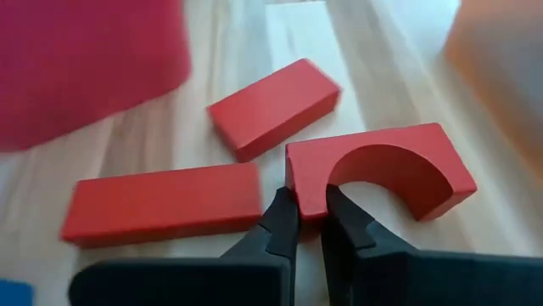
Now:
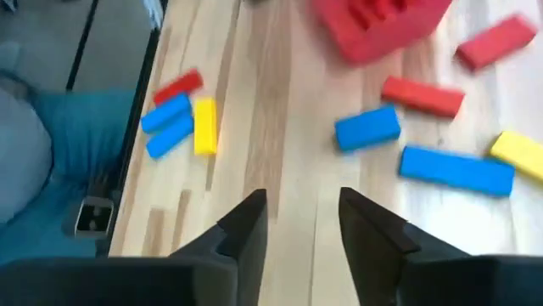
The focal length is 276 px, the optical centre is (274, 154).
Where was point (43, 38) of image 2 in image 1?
out of view
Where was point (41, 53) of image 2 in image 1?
out of view
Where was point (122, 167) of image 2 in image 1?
out of view
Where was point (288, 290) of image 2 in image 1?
out of view
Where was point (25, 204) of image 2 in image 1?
out of view
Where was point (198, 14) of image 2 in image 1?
out of view
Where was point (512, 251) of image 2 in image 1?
out of view
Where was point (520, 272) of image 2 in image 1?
on the gripper
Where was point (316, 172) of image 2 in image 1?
out of view
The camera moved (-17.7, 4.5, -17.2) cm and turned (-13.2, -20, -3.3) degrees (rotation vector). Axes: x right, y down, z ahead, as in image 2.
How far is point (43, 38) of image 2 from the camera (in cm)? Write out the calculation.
Same point in image 1: out of view, so can't triangulate
Depth ~ 212.6 cm
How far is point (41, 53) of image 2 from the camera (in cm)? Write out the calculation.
Same point in image 1: out of view, so can't triangulate
Depth ~ 207.0 cm
